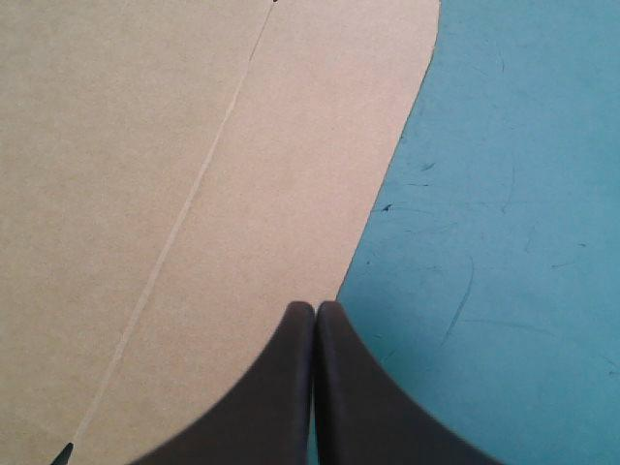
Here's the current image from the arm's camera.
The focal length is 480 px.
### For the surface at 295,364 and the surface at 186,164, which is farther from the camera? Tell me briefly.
the surface at 186,164

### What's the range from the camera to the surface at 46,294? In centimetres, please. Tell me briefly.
That's 27.4cm.

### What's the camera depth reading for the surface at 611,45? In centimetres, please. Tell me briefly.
Around 26.9cm.

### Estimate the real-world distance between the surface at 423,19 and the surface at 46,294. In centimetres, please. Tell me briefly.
approx 27.0cm

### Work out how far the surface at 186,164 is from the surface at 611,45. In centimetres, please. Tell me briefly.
The distance is about 25.0cm.

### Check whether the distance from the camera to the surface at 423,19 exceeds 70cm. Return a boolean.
false

